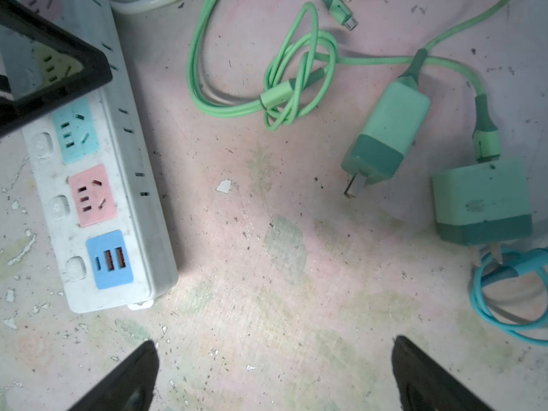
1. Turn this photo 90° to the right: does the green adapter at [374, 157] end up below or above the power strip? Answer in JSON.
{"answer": "below"}
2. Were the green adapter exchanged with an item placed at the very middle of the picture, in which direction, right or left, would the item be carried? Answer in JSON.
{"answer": "right"}
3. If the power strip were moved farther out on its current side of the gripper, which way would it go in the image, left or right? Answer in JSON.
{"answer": "left"}
